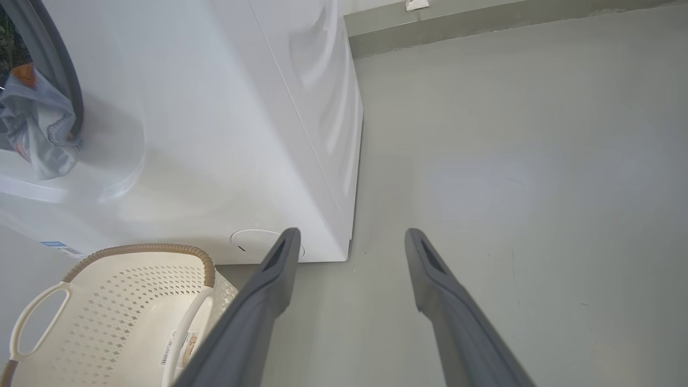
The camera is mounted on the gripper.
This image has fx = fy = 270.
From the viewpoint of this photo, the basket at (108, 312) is sixteen inches away.
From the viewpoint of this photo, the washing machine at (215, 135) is nine inches away.
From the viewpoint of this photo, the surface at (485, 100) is twenty-three inches away.
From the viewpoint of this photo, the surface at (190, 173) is ten inches away.
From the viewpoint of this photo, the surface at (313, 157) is twelve inches away.
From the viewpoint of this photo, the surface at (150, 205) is thirteen inches away.
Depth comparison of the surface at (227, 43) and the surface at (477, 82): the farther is the surface at (477, 82).
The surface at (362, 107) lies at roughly twenty-five inches from the camera.
